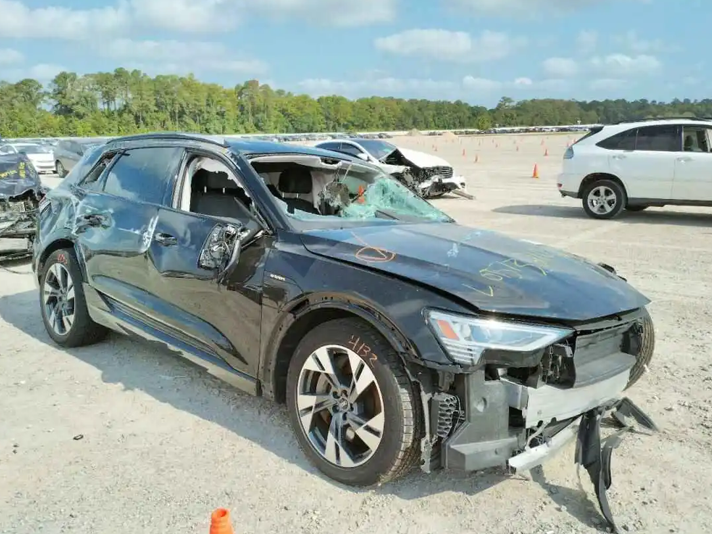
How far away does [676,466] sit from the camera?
3.41 meters

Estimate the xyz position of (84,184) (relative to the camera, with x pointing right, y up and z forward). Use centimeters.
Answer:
(-218, 67, 517)

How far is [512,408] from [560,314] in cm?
48

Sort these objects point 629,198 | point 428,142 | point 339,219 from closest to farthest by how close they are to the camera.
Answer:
point 339,219 → point 629,198 → point 428,142

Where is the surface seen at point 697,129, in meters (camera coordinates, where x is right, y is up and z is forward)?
(6.12, 2.46, 11.66)

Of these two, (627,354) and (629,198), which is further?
(629,198)

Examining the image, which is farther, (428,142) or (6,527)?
(428,142)

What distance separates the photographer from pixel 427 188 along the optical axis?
1610cm

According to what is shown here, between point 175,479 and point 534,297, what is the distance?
6.58 ft

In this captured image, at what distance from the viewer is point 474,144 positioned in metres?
63.2

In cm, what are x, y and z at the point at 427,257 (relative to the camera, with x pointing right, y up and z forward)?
(35, 5, 321)

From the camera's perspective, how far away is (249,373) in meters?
3.56

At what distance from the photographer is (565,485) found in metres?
3.25

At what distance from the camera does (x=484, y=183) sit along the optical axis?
2055 centimetres

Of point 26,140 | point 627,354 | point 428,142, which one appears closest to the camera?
point 627,354

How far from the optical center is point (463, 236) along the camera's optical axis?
3.86m

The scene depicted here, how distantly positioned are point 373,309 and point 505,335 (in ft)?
1.95

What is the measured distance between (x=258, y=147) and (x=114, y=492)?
2314 millimetres

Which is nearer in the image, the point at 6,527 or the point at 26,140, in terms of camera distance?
the point at 6,527

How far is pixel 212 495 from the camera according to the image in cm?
312

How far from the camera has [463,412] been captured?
2760 millimetres

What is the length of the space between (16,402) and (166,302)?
1233 mm

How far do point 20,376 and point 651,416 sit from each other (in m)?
4.30
